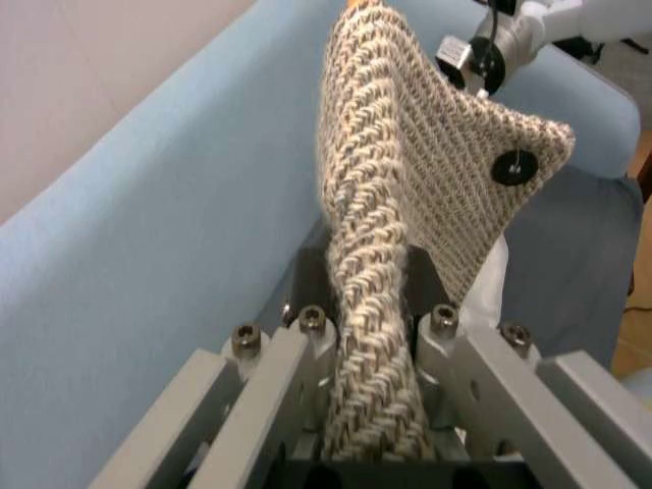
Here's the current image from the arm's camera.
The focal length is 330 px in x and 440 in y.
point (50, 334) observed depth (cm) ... 47
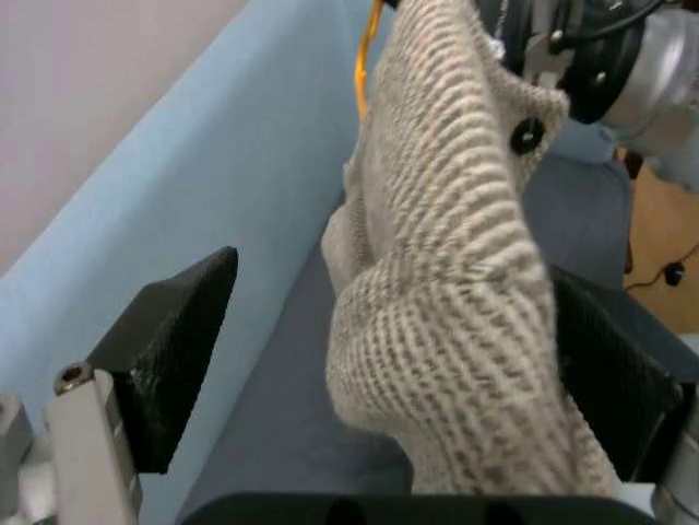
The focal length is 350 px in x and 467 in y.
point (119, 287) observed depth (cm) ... 54
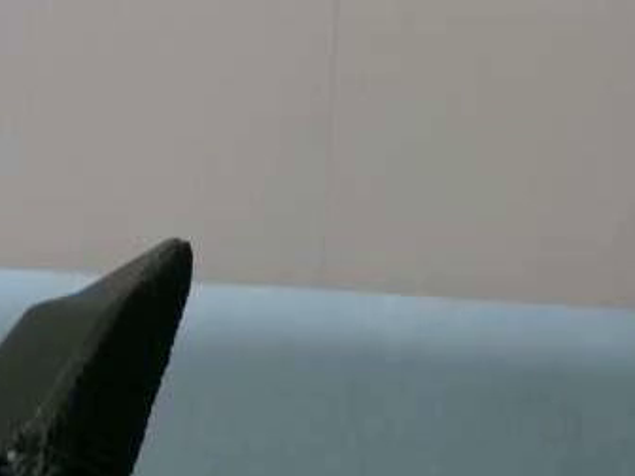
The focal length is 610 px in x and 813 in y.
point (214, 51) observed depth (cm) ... 78
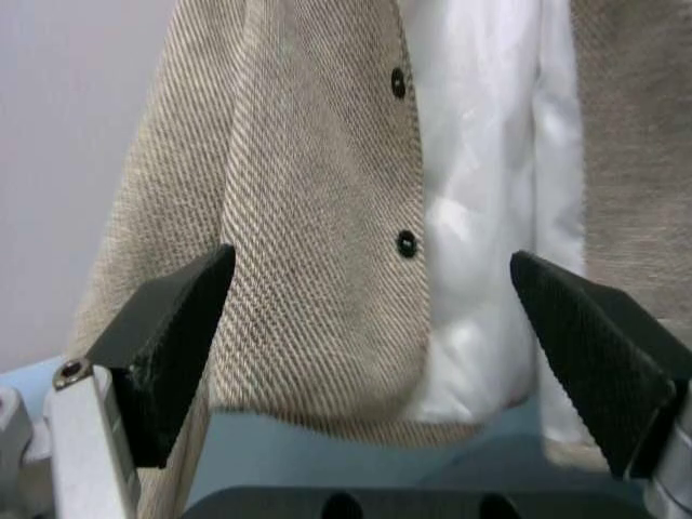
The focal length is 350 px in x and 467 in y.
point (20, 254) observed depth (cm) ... 57
